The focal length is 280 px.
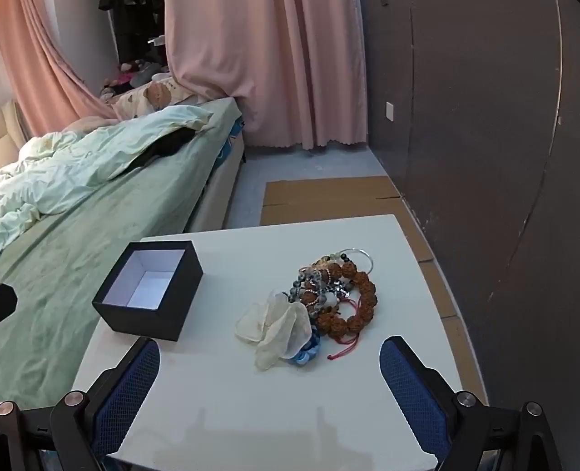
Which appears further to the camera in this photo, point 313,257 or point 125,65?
point 125,65

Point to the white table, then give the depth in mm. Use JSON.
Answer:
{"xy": [287, 403], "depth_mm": 226}

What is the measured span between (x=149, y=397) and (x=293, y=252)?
263mm

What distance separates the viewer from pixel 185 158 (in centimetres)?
78.9

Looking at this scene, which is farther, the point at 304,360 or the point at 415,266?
the point at 415,266

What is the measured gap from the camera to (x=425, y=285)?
31.4 cm

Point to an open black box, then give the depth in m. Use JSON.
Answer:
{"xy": [149, 290], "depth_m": 0.352}

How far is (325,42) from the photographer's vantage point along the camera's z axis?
1.319 meters

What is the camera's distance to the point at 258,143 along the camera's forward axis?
1751mm

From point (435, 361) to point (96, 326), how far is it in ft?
1.385

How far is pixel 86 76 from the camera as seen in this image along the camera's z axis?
1.515 metres

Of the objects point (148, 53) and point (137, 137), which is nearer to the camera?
point (137, 137)

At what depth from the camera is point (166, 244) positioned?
0.346 metres

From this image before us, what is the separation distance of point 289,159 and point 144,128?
1.050 meters

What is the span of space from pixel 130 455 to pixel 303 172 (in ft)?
5.018

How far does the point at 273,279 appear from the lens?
14.02 inches

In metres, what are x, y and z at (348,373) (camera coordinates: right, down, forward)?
(0.059, 0.132, 0.244)

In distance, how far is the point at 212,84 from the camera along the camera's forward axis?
1434 millimetres

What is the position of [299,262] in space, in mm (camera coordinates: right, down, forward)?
(12, 36, 375)

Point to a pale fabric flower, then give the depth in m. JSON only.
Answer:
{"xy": [277, 328], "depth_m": 0.264}
